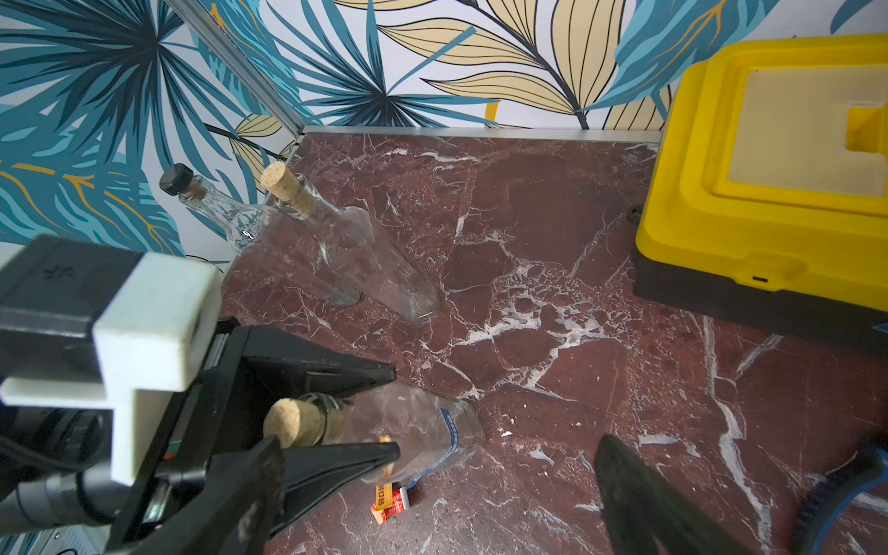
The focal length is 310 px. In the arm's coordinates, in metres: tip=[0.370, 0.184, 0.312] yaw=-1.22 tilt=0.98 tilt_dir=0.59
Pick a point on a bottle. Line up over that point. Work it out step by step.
Bottle: pixel (362, 255)
Where the gripper would land: (525, 450)
Gap right in the picture ≈ -0.116 m
Gap up in the picture ≈ 0.150 m
Picture right, in the arm's axes = (cos(yaw), sin(yaw)) = (cos(-1.22), sin(-1.22)) = (0.344, -0.939)
Picture up, in the arm's axes = (-sin(yaw), cos(yaw)) = (0.939, 0.344)
Move = gap right × picture right + gap up × picture up = -0.116 × (0.344, -0.939) + 0.150 × (0.939, 0.344) = (0.101, 0.161) m
Goal = tip + move = (0.370, 0.184) + (0.101, 0.161) = (0.471, 0.345) m
Distance to move = √(0.101² + 0.161²) = 0.190 m
Lined up before moving (within 0.02 m)? 0.190 ≥ 0.02, so no
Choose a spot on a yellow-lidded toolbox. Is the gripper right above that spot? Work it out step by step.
Yellow-lidded toolbox: pixel (763, 237)
Where the gripper would land: (525, 450)
Gap right in the picture ≈ 0.176 m
Gap up in the picture ≈ 0.114 m
Picture right, in the arm's axes = (cos(yaw), sin(yaw)) = (cos(-1.22), sin(-1.22)) = (0.344, -0.939)
Picture up, in the arm's axes = (-sin(yaw), cos(yaw)) = (0.939, 0.344)
Move = gap right × picture right + gap up × picture up = 0.176 × (0.344, -0.939) + 0.114 × (0.939, 0.344) = (0.168, -0.126) m
Goal = tip + move = (0.370, 0.184) + (0.168, -0.126) = (0.538, 0.058) m
Distance to move = √(0.168² + (-0.126)²) = 0.210 m
Lined up (within 0.02 m)? 0.210 ≥ 0.02, so no
